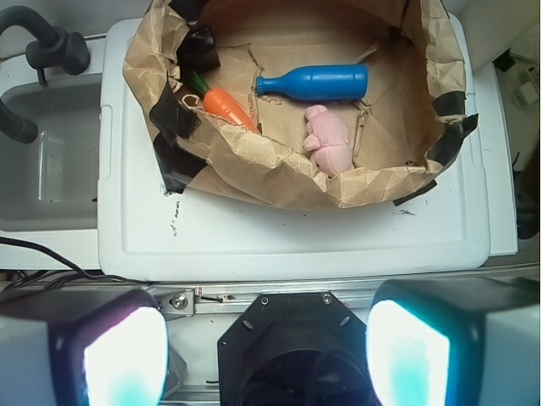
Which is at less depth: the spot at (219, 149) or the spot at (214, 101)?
The spot at (219, 149).
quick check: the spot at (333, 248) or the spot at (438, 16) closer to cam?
The spot at (438, 16).
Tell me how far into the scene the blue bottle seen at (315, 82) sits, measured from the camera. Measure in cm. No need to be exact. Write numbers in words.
Twenty-eight centimetres.
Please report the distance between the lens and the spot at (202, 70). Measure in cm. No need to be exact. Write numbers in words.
Twenty-nine centimetres.
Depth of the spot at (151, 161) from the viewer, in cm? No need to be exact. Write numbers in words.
Thirty centimetres.
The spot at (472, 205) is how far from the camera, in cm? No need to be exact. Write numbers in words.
Twenty-eight centimetres.
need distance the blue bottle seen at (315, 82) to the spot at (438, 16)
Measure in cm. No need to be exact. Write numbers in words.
Twelve centimetres.
